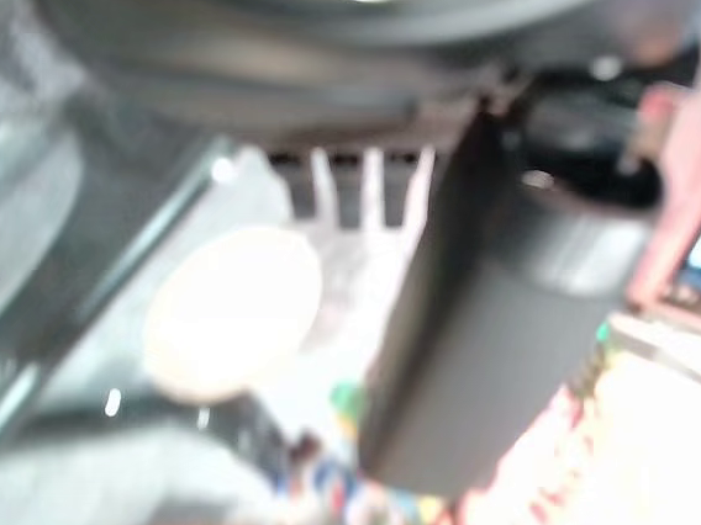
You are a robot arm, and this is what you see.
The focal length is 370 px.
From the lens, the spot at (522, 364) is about 67mm away.
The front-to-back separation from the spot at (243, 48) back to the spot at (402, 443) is 46mm.
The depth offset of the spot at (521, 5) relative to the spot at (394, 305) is -48mm.
